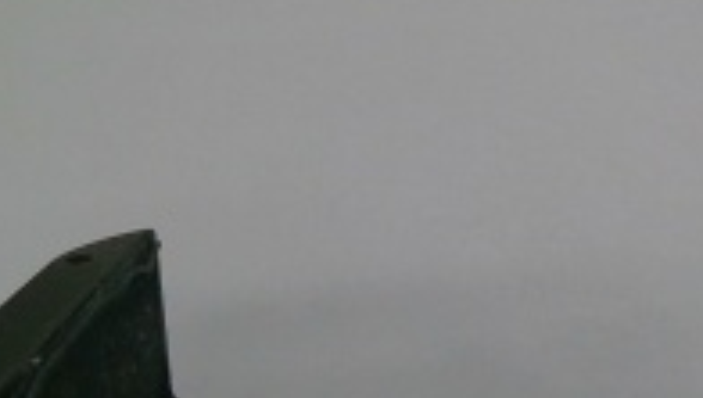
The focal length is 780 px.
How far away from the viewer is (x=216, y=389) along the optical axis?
0.182 m

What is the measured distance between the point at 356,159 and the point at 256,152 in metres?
0.031

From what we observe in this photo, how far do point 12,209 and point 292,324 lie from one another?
9.2cm

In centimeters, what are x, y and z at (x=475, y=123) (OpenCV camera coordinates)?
(3.9, -2.3, 24.4)

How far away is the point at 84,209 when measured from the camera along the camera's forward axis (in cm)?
22.6

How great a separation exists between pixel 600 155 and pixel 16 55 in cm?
20.1

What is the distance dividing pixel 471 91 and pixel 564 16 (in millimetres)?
56

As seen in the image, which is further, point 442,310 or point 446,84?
point 446,84

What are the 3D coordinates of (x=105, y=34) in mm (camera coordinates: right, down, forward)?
(-87, -58, 288)

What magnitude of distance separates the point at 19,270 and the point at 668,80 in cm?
20.6

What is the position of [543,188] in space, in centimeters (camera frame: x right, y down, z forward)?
(5.6, -0.3, 22.3)

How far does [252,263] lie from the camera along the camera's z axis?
20.9cm

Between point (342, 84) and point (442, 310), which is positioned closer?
point (442, 310)

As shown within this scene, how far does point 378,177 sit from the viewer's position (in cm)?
23.0

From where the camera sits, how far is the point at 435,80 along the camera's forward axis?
26.0 cm

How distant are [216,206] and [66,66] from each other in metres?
0.091

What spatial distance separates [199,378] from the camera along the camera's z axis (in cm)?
18.5

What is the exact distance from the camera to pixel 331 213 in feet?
0.722

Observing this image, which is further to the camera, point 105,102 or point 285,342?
point 105,102

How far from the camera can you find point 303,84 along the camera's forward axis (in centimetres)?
26.2

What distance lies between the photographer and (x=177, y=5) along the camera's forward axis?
298 mm
